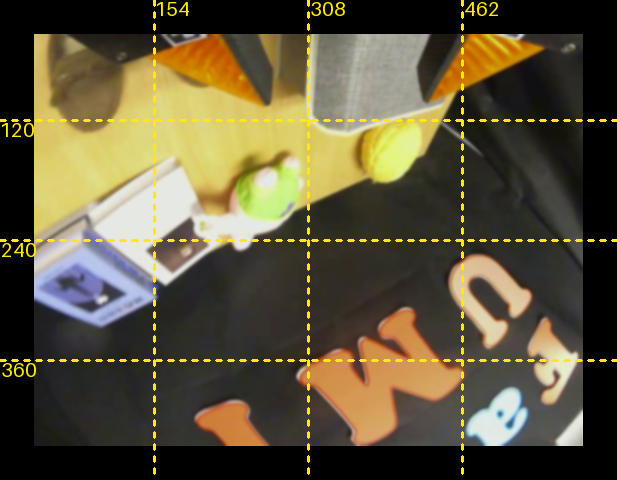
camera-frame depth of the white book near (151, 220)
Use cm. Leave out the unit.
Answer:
42.3
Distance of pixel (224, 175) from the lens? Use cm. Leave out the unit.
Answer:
51.3
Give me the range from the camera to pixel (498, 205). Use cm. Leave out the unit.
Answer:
91.1
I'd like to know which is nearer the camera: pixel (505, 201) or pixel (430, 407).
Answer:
pixel (430, 407)
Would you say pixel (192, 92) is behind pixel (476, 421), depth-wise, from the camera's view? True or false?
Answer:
False
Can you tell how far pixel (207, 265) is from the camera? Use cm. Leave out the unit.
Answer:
74.5
